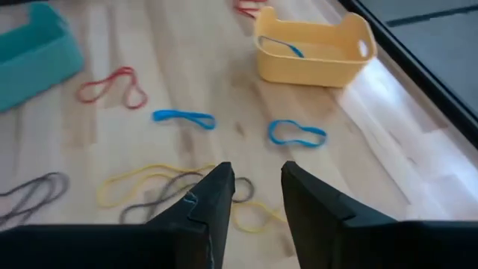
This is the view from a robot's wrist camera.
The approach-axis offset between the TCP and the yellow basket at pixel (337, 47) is 0.306 m.
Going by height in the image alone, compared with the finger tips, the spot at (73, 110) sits higher.
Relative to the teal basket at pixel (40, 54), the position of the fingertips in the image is lower.
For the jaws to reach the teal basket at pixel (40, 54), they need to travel 0.252 m to the left, 0.041 m up and 0.211 m forward.
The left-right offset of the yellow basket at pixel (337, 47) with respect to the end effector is 0.145 m to the right.
